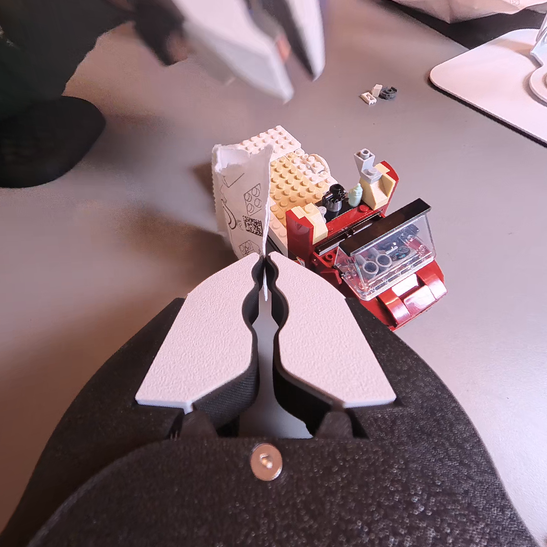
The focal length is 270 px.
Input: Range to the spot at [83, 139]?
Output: 0.263 meters
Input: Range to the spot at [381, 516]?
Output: 0.044 meters
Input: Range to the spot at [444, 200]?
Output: 0.210 meters
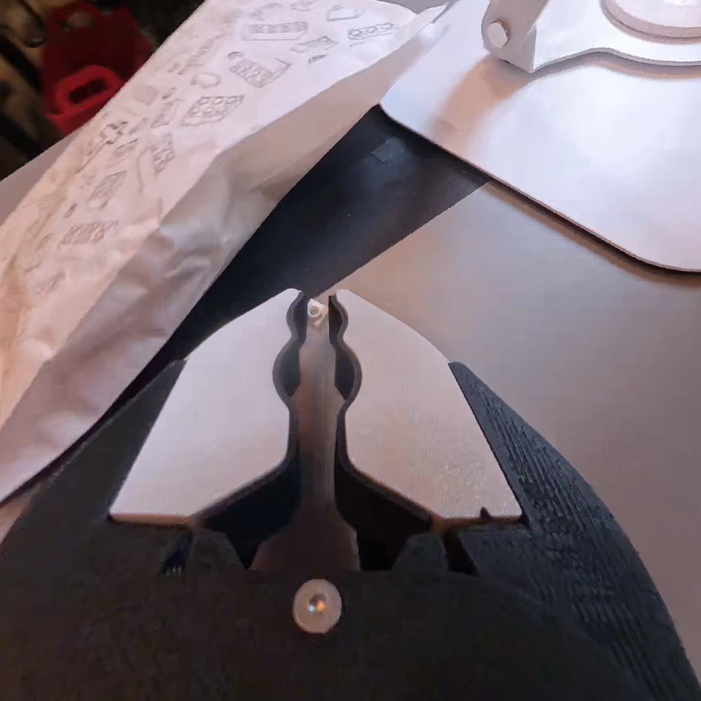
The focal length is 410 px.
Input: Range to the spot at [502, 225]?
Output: 0.161 meters
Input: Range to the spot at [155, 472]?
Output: 0.069 meters
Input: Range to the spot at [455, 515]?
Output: 0.068 meters
